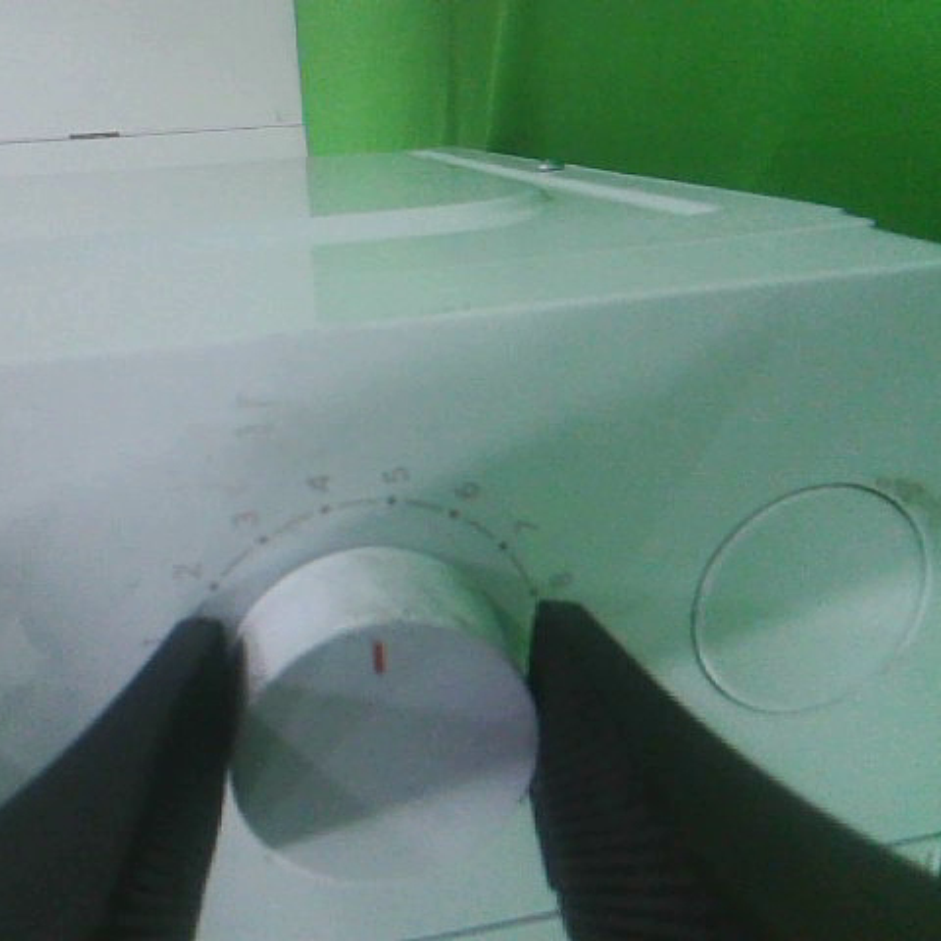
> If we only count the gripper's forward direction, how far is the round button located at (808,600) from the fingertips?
0.011 meters
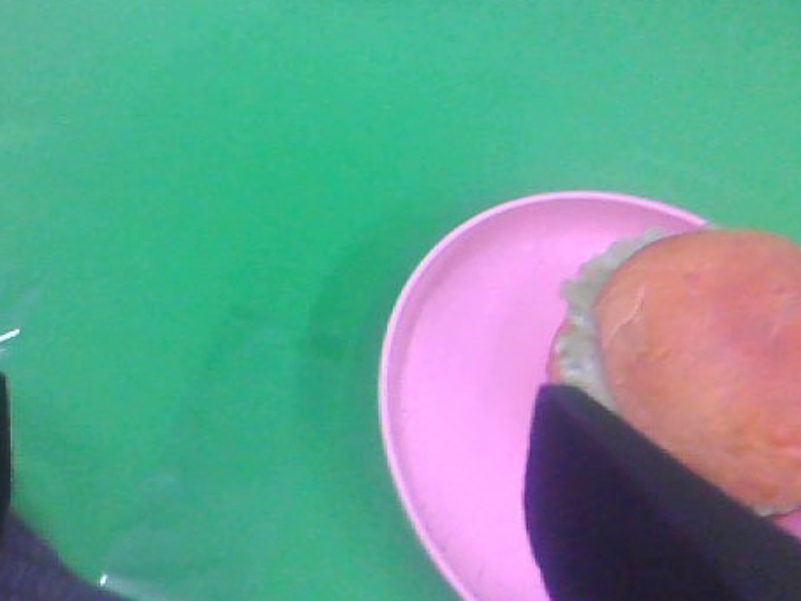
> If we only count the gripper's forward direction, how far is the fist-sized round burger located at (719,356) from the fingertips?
0.163 meters
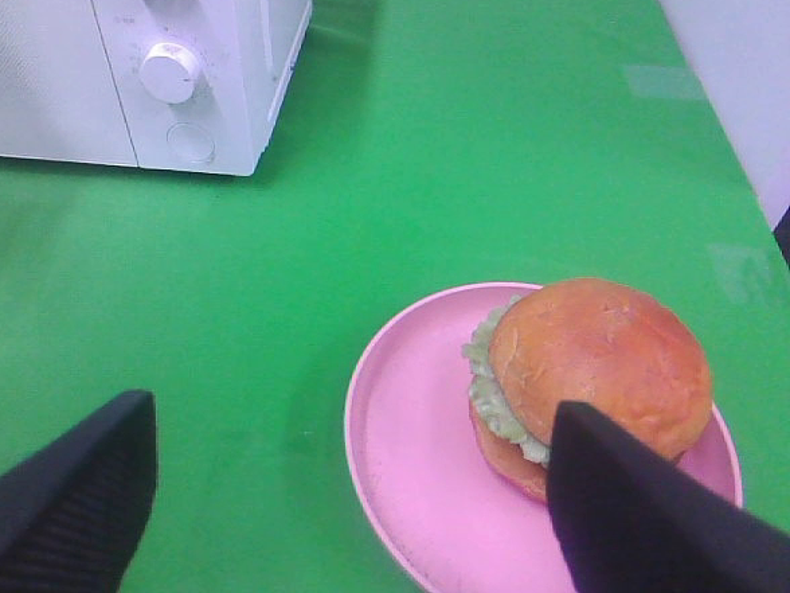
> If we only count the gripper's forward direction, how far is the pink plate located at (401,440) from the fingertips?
0.219 meters
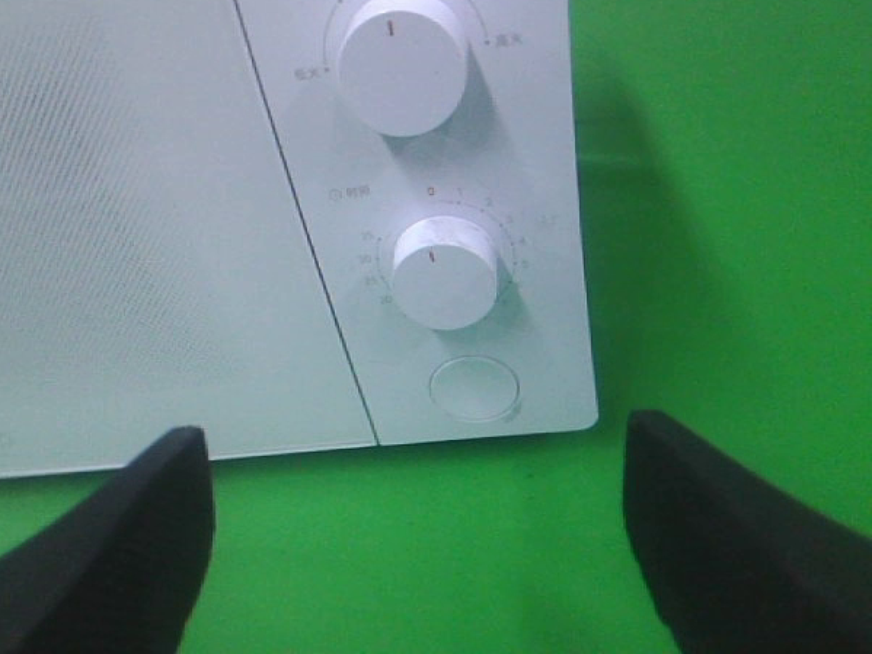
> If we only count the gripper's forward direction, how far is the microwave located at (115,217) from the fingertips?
0.141 meters
